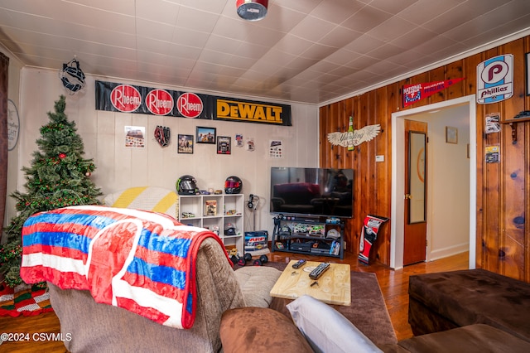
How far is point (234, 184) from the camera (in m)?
4.09
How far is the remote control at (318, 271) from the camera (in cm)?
213.8
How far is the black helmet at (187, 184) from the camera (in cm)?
378.7
